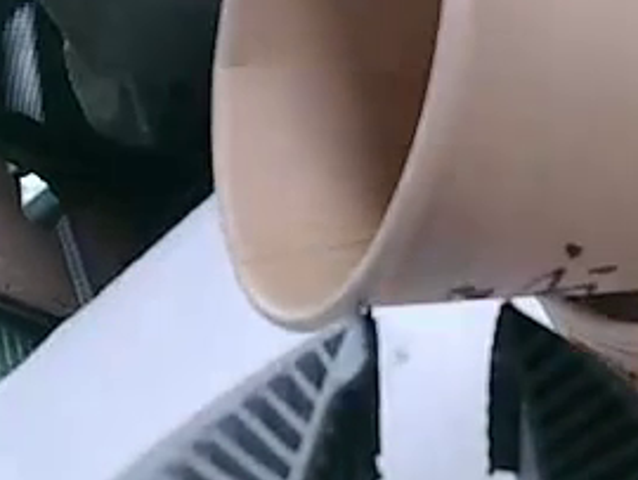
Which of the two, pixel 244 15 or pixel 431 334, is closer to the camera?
pixel 244 15

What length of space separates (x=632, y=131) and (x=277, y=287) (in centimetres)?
5.2

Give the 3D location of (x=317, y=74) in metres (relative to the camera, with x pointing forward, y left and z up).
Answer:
(0.168, 0.000, 0.026)

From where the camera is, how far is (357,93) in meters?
0.169

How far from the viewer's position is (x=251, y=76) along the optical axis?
6.56 inches

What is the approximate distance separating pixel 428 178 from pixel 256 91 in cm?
6.0

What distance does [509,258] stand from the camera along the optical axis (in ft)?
0.415

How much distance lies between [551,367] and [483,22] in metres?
0.037

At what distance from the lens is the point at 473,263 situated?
0.125 meters

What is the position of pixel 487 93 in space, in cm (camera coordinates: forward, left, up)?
(11.0, -1.7, 1.5)

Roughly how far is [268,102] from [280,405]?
2.69 inches

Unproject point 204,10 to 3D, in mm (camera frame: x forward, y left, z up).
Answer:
(659, 71, 141)

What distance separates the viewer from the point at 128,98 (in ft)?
2.309

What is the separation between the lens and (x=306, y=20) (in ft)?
0.542

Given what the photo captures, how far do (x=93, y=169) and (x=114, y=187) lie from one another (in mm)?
24

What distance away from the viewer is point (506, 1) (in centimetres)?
10.8

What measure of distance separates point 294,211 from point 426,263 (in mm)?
43

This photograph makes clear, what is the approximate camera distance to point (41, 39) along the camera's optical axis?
0.721 meters

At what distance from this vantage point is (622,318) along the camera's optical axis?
0.538 ft
